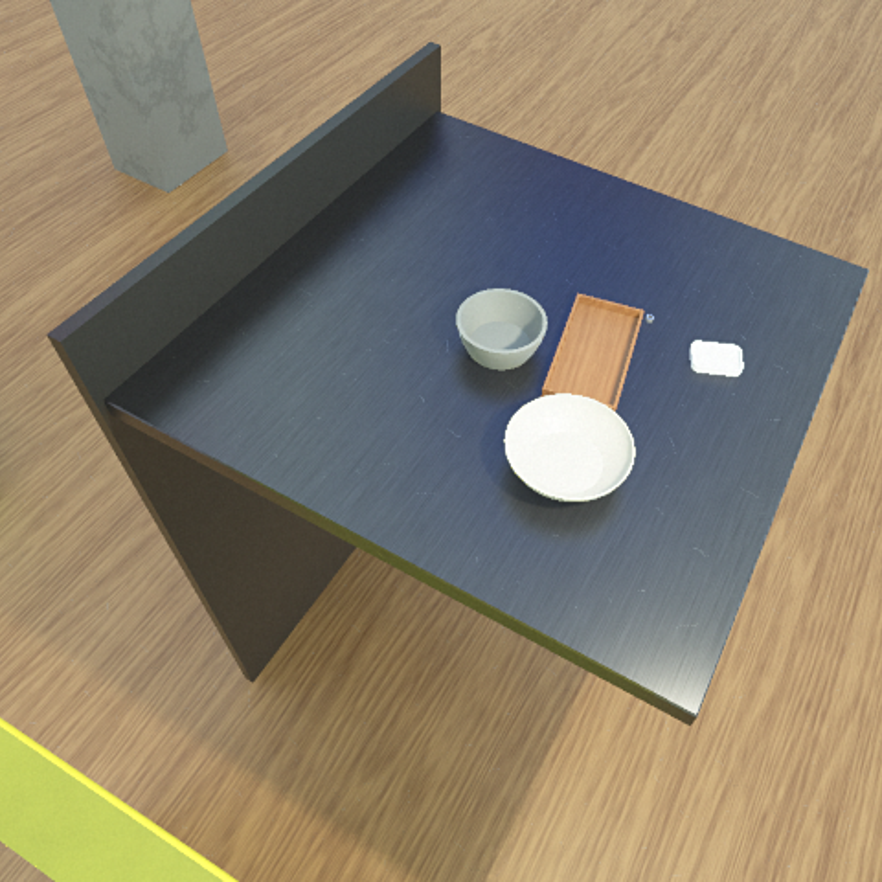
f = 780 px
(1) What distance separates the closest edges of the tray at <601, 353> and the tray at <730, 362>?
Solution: 7.1 cm
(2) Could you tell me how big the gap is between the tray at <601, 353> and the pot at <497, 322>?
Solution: 2.3 cm
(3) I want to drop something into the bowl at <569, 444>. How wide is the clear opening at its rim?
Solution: 14.2 cm
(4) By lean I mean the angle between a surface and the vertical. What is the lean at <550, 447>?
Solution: 90 degrees
